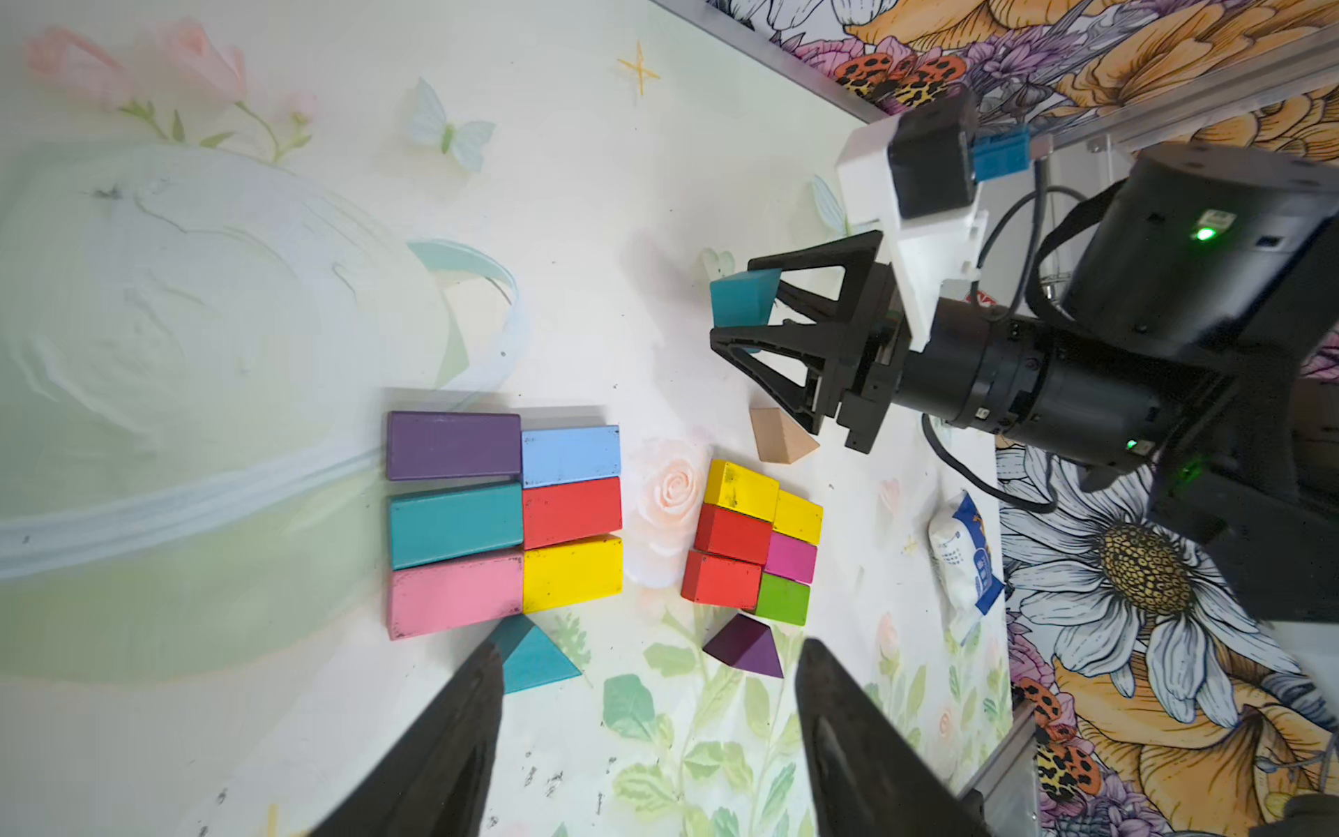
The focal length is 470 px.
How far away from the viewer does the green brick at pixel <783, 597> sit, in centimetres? 36 centimetres.
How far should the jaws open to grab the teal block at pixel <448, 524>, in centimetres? 3 centimetres.
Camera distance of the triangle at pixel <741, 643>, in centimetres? 32 centimetres.
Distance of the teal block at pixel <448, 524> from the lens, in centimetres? 22 centimetres.
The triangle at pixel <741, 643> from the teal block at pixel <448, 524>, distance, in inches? 8 inches.
